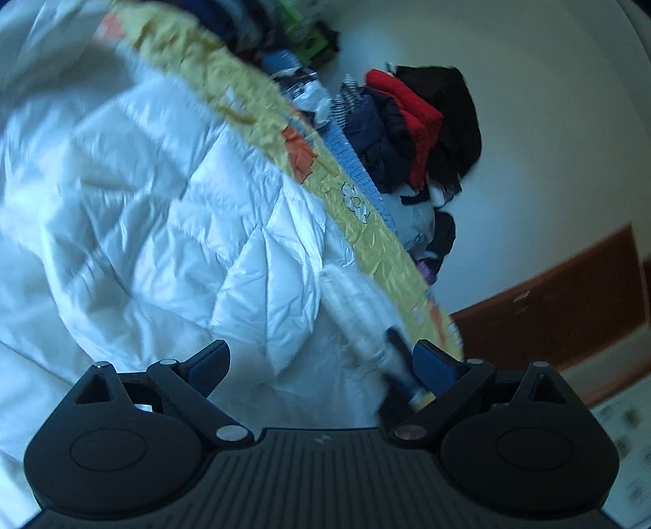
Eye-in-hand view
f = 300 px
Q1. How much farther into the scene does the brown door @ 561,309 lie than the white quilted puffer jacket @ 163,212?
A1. 160.2 cm.

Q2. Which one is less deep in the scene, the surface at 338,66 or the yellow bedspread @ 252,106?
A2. The yellow bedspread @ 252,106.

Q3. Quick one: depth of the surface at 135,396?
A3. 7.8 cm.

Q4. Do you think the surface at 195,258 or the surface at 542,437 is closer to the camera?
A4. The surface at 542,437.

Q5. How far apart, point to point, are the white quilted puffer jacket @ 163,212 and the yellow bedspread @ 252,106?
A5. 32.4 cm.

